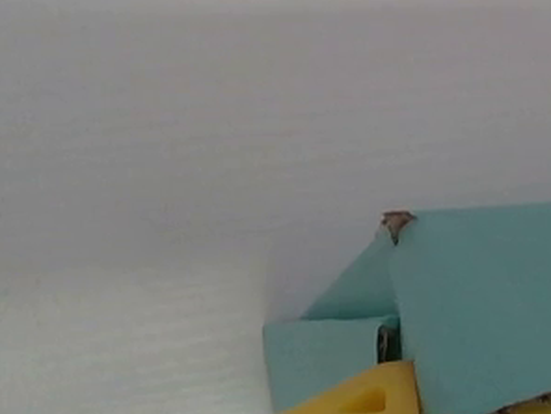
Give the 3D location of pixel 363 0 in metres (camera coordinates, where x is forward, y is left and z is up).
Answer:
(0.203, -0.025, 0.058)

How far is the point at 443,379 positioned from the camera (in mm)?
79

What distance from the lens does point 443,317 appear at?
8.4 cm

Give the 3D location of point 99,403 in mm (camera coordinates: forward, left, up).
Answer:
(189, 41, -47)

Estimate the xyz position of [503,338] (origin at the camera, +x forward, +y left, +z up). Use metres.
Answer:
(0.080, -0.025, -0.015)

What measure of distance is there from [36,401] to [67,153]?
2.32 inches

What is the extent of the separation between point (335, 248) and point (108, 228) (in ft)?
0.191

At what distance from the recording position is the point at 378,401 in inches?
3.31

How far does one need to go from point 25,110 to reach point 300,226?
0.074 metres

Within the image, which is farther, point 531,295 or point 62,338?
point 62,338

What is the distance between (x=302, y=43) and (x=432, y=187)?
0.179 feet

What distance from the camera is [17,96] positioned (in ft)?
0.617

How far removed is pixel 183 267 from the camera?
0.634ft

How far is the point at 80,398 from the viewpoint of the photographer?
0.189m

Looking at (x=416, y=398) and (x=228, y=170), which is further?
(x=228, y=170)

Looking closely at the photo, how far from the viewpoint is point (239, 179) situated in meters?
0.196

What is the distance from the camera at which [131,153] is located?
19.2cm

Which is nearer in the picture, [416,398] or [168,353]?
[416,398]

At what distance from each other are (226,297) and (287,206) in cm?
2.8

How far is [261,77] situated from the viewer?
0.648 feet

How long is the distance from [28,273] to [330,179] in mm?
78
